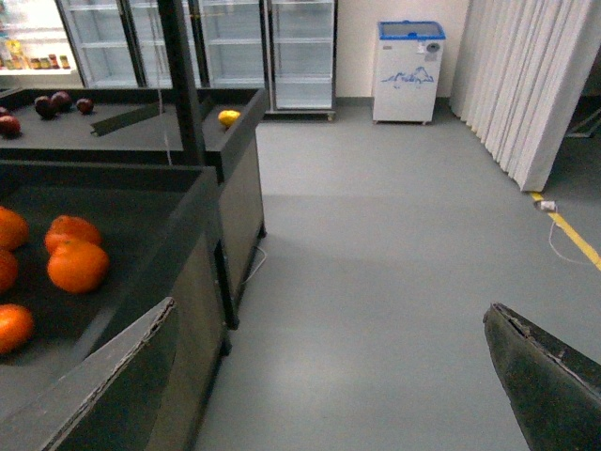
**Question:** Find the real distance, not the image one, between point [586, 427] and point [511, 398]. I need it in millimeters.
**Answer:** 21 millimeters.

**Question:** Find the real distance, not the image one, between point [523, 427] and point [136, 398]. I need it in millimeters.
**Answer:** 88 millimeters.

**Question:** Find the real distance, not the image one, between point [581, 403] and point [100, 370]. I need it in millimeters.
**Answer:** 92 millimeters.

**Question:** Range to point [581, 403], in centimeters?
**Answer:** 7.0 centimeters.

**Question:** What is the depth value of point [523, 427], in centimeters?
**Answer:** 8.6 centimeters.

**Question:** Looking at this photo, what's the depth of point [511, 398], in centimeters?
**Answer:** 9.0 centimeters.

